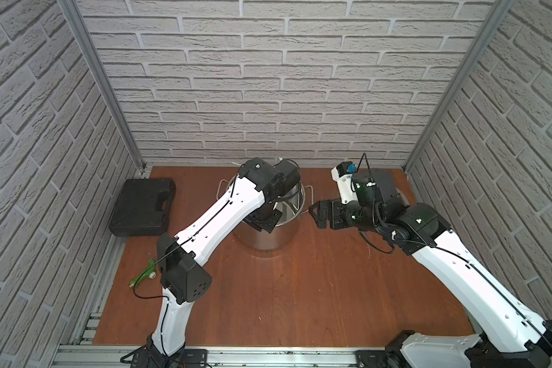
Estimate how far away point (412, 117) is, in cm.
107.4
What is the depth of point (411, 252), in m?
0.475
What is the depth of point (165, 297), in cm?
56.5
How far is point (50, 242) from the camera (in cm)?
73.2
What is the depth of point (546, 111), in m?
0.659
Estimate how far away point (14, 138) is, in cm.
61.8
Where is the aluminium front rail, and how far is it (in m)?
(227, 366), 0.770 m
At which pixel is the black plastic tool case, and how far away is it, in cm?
(143, 208), 101.2 cm
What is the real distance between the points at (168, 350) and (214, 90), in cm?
80.7
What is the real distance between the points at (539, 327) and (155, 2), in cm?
106.9
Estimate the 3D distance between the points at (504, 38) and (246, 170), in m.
0.839
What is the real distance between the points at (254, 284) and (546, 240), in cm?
75.5
